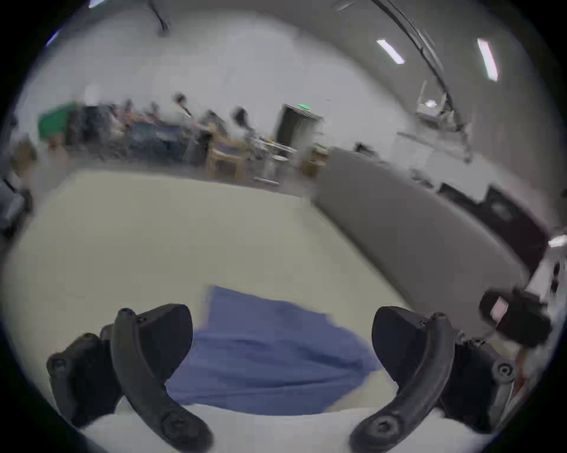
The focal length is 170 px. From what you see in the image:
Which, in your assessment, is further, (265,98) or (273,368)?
(265,98)

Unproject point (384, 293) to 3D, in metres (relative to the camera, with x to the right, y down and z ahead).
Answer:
(0.471, 0.311, 0.651)

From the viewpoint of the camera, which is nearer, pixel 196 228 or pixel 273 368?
pixel 273 368

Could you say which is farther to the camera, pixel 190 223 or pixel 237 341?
pixel 190 223

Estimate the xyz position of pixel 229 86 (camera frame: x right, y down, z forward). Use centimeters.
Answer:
(-170.5, -445.1, 388.9)

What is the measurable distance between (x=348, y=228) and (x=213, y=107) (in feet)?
18.246

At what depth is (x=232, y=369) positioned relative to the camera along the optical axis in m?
0.282

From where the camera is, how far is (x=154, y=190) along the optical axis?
859 millimetres

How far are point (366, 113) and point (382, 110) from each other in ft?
3.514

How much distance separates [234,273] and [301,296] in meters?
0.244

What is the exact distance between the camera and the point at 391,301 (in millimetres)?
612

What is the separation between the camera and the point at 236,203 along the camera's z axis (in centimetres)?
103.1

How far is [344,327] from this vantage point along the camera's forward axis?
46.4 cm

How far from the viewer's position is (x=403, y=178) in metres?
0.705

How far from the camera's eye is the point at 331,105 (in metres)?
5.127

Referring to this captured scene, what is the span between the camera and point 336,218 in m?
1.211

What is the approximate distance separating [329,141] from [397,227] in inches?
252.07

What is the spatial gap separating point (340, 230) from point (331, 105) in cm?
631.0

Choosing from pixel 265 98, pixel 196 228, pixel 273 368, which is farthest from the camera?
pixel 265 98

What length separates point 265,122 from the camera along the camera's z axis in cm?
493.3

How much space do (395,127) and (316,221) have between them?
895.8 centimetres

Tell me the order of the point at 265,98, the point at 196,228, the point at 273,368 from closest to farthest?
the point at 273,368 < the point at 196,228 < the point at 265,98

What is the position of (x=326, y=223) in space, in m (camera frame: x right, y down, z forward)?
(0.299, -0.023, 1.154)
